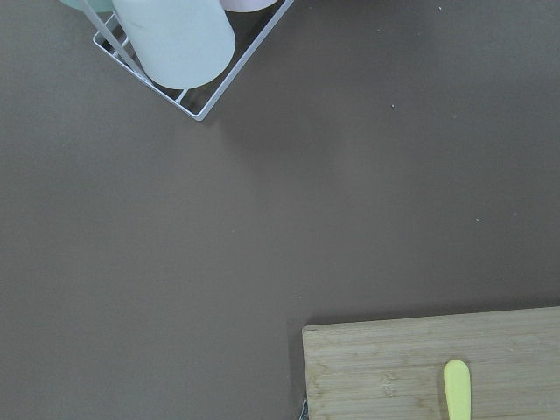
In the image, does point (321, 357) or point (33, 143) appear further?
point (33, 143)

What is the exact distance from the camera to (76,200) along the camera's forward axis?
0.392 m

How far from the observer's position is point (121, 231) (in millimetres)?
388

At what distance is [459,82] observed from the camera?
394mm

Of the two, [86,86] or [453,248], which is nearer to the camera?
[453,248]

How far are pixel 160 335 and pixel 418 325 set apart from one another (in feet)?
0.766

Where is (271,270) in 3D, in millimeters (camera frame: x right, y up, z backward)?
(-8, -55, -381)

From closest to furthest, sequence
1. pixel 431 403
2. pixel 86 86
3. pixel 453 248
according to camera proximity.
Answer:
pixel 431 403, pixel 453 248, pixel 86 86

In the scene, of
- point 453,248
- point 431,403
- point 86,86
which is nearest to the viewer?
point 431,403

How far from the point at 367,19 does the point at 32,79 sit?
0.338 metres

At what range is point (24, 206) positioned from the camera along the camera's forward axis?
0.392 metres

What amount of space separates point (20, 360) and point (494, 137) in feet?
1.619

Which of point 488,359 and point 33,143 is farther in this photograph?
point 33,143

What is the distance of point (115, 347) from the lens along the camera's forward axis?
0.377m

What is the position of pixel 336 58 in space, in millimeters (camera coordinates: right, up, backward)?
(55, 151, -400)

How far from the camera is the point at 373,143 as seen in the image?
15.36 inches

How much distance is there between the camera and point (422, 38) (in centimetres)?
39.9

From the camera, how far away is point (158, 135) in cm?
39.6

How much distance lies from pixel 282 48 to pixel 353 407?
1.115 feet

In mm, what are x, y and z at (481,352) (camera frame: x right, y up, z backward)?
(174, -121, -352)

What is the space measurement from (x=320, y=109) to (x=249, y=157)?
0.271ft

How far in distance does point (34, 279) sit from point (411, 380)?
358 mm

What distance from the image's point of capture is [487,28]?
399mm
